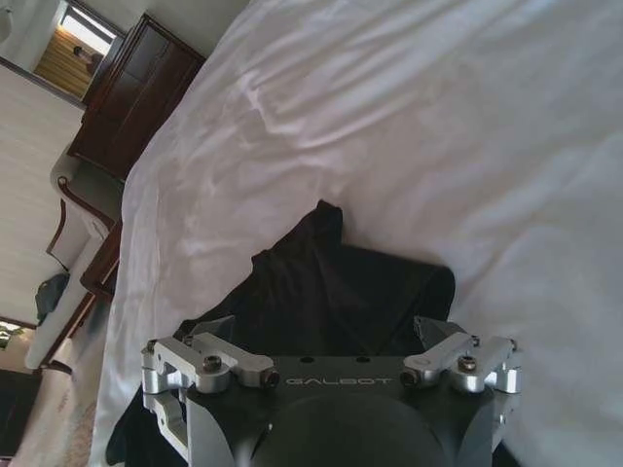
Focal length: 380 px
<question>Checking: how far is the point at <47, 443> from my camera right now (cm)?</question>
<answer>312.3cm</answer>
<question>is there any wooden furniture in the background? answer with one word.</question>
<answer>yes</answer>
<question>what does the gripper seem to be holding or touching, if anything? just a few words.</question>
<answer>maybe the dark cloth, hard to tell</answer>
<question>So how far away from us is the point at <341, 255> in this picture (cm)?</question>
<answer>39.9cm</answer>
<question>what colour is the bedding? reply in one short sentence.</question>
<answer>the bedding is white.</answer>
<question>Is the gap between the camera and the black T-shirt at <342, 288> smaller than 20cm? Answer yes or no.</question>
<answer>no</answer>
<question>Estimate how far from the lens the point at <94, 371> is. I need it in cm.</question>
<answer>297.2cm</answer>
